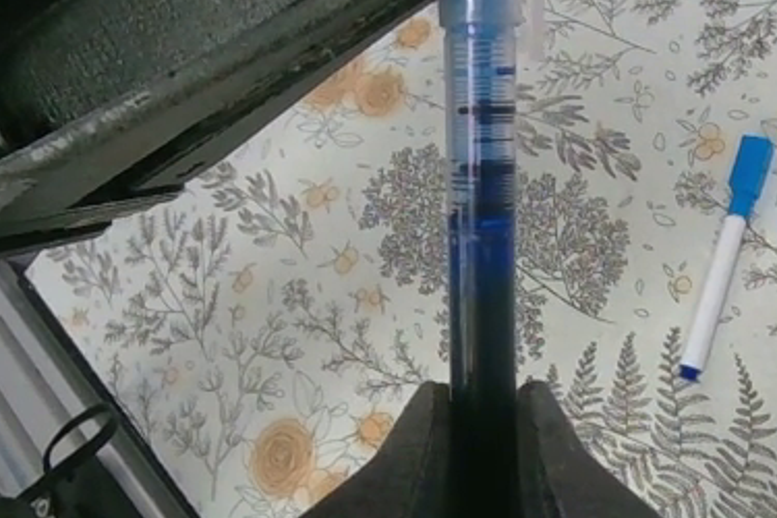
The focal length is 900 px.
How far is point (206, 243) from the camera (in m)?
0.524
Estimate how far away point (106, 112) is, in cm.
10.9
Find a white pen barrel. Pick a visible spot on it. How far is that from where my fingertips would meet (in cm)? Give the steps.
Where the fingertips would meet: pixel (484, 402), depth: about 14.9 cm
White pen barrel: pixel (722, 270), depth: about 37.5 cm
Forward = object depth - fingertip depth = 37.5 - 14.9 = 22.6 cm
Right of the fingertips: about 9.8 cm
Down from the fingertips: about -2.7 cm
Distance = sqrt(forward^2 + right^2 + down^2) = sqrt(22.6^2 + 9.8^2 + (-2.7)^2) = 24.8 cm
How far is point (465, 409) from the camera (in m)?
0.128
